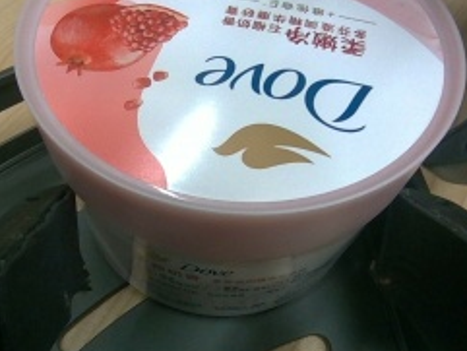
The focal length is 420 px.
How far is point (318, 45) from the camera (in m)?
0.09
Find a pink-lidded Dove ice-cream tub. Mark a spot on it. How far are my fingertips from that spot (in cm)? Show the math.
Where the fingertips would meet: pixel (227, 226), depth ~ 11.4 cm
Pink-lidded Dove ice-cream tub: pixel (245, 90), depth ~ 8.3 cm
Forward = object depth - fingertip depth = 8.3 - 11.4 = -3.1 cm
Right of the fingertips ~ 0.1 cm
Down from the fingertips ~ -2.9 cm
Straight-line distance = sqrt(forward**2 + right**2 + down**2) = sqrt((-3.1)**2 + 0.1**2 + (-2.9)**2) = 4.2 cm
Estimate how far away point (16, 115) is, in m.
0.16
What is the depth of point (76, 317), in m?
0.13
